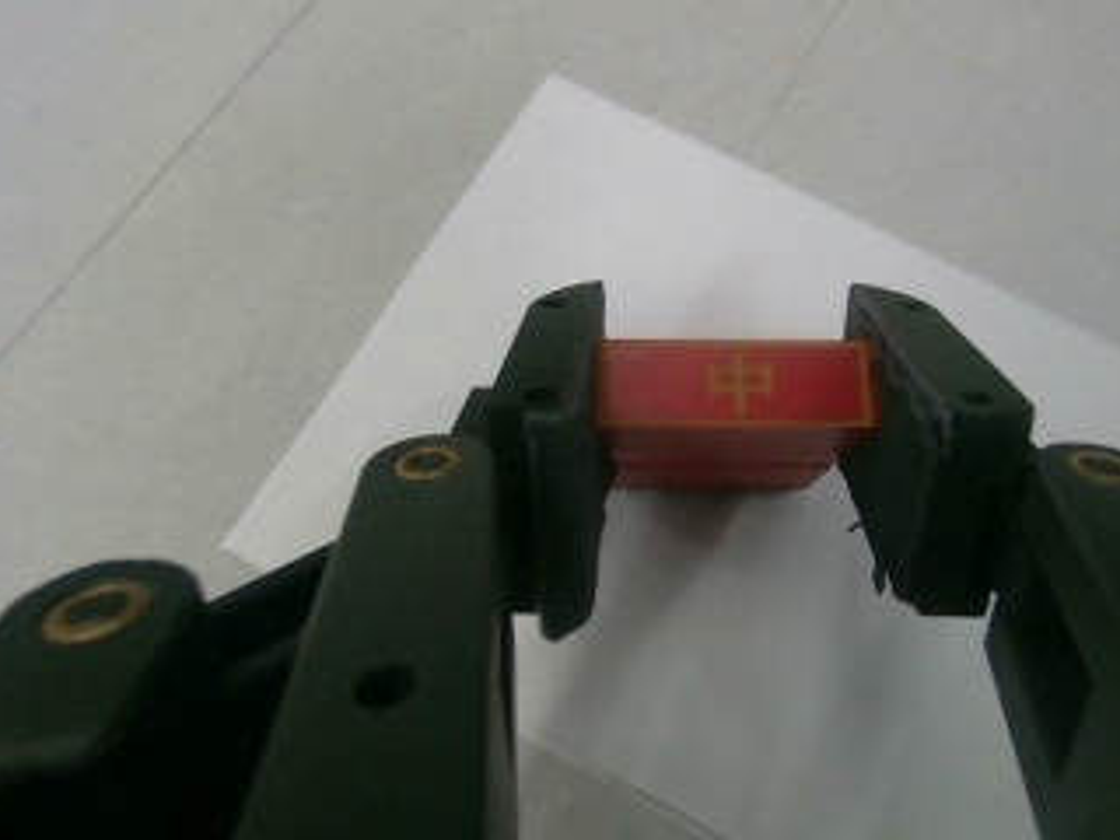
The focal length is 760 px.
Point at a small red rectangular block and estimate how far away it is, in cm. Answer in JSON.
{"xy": [729, 414], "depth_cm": 8.2}
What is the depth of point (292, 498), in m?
0.124
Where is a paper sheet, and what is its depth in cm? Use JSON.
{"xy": [757, 691], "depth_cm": 12.0}
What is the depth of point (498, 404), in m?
0.080
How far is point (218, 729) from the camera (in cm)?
6.3
